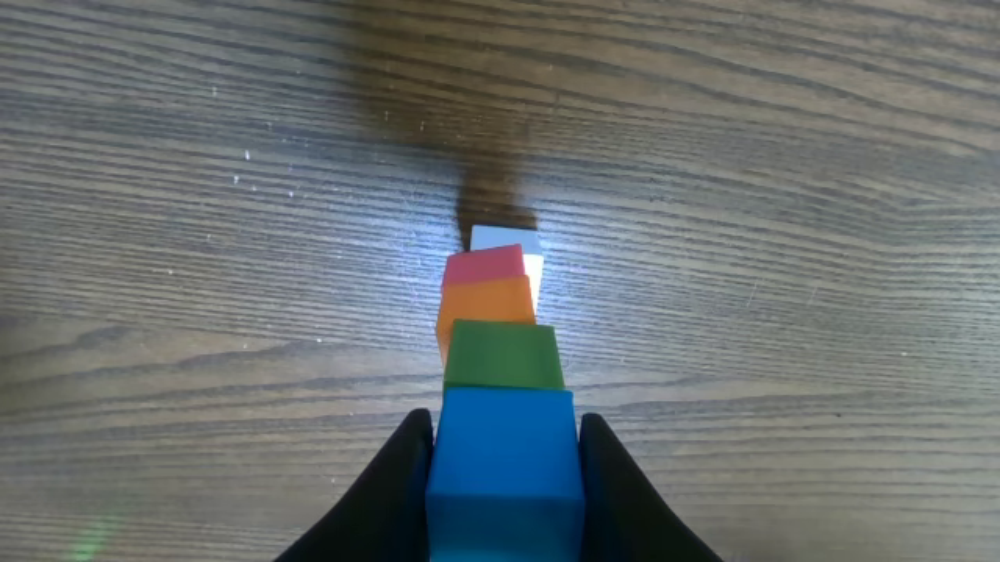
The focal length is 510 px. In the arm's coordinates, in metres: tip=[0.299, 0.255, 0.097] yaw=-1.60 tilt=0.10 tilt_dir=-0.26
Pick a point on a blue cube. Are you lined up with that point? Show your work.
Blue cube: pixel (503, 455)
Spot straight below the gripper: (499, 443)
Gap right in the image ≈ 0.001 m
Gap up in the image ≈ 0.007 m (measured parallel to the ground, though from here the point appears below the landing spot)
Image right, in the arm's axes = (cos(yaw), sin(yaw)) = (cos(-1.60), sin(-1.60)) = (-0.029, -1.000)
Image up, in the arm's axes = (-sin(yaw), cos(yaw)) = (1.000, -0.029)
Move = gap right × image right + gap up × image up = 0.001 × (-0.029, -1.000) + 0.007 × (1.000, -0.029) = (0.007, -0.001) m
Goal = tip + move = (0.299, 0.255) + (0.007, -0.001) = (0.306, 0.254) m
Length of the move = √(0.007² + (-0.001)²) = 0.007 m
Lined up (within 0.02 m)? 0.007 < 0.02, so yes
